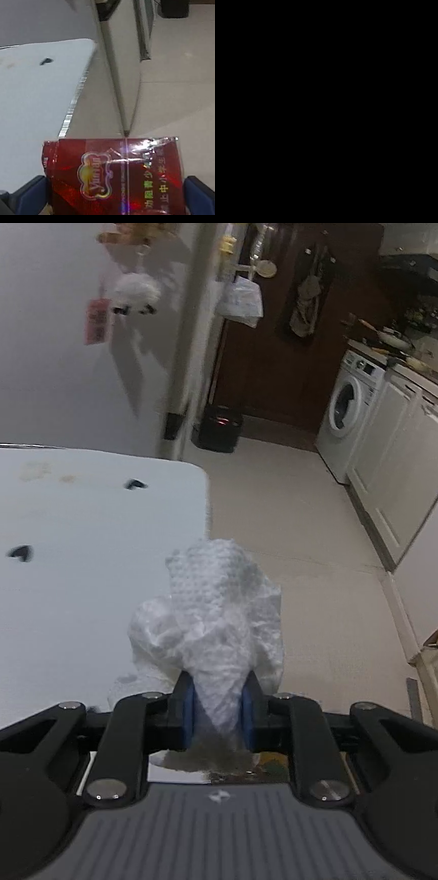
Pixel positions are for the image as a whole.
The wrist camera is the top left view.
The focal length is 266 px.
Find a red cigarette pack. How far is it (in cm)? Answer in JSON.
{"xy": [116, 181], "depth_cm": 12.6}
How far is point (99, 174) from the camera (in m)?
0.128
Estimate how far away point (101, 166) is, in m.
0.130
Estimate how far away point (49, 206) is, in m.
0.123
